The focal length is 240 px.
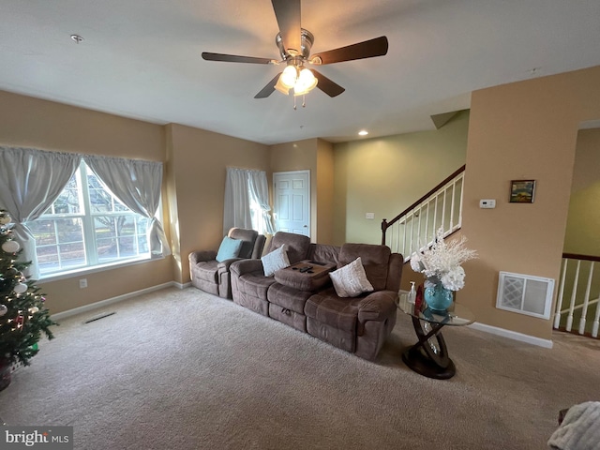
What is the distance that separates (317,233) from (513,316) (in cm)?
318

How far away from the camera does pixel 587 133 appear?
309 centimetres

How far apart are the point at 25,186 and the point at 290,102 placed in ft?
10.5

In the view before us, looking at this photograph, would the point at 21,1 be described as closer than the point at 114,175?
Yes

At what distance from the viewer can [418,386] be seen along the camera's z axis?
6.43 ft

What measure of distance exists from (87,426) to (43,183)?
2727 mm

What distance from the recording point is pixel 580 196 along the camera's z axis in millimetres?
3197

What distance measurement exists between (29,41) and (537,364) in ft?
16.7

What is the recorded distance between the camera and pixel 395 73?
2252mm

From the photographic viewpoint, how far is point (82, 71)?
222 centimetres

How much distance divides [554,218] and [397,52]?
7.45 feet

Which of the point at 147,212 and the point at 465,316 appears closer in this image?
the point at 465,316

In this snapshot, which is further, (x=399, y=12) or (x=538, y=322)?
(x=538, y=322)

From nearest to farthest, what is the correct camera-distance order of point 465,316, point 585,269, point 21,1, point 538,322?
1. point 21,1
2. point 465,316
3. point 538,322
4. point 585,269

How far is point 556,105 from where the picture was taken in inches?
90.8

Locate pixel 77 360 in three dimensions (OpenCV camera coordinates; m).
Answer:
(-2.13, 1.30, 2.26)

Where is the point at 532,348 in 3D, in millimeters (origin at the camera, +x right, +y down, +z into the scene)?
(2441, 1292, 2475)

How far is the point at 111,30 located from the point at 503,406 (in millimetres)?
3973

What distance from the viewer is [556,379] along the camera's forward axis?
2043 millimetres

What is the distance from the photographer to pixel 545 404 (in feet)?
5.88

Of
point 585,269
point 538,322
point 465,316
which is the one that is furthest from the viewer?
point 585,269

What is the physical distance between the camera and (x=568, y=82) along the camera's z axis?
2248 millimetres

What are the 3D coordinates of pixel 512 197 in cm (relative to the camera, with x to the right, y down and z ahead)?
(229, -30, 255)
